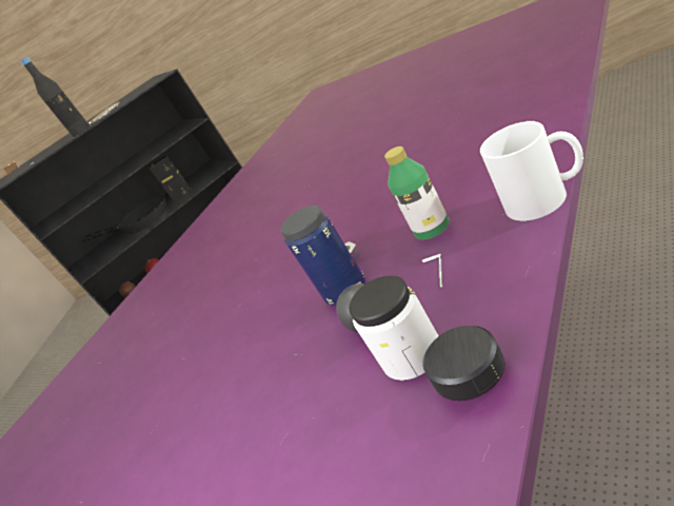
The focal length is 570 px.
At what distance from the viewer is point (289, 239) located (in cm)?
81.4

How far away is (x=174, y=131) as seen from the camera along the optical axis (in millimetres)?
2478

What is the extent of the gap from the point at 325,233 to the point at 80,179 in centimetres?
194.5

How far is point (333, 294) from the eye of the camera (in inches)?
33.54

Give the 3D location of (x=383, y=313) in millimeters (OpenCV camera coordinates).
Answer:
(51, 66, 620)

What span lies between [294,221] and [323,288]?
0.109 metres

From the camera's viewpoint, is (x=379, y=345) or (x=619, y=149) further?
(x=619, y=149)

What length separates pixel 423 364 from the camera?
2.080 ft

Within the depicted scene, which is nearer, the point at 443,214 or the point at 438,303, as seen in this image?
the point at 438,303

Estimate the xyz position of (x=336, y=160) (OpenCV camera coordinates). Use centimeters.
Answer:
(-0.1, -22.2, 136.5)

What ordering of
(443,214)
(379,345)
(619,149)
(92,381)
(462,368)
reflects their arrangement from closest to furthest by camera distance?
(462,368) → (379,345) → (443,214) → (92,381) → (619,149)

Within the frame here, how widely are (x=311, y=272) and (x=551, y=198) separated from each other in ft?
1.164

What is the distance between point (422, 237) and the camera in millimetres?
898

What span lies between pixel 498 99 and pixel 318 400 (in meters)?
0.773

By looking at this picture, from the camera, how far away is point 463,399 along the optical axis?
60.3cm

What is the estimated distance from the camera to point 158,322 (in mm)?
1142

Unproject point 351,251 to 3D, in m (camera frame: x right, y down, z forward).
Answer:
(0.024, -0.003, 0.941)

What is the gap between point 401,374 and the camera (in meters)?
0.665

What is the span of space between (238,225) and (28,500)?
69.7cm

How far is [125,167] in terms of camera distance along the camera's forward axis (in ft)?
7.782

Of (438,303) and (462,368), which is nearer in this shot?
(462,368)

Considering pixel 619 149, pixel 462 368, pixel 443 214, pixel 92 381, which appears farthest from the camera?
pixel 619 149

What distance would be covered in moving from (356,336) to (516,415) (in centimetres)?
27.5
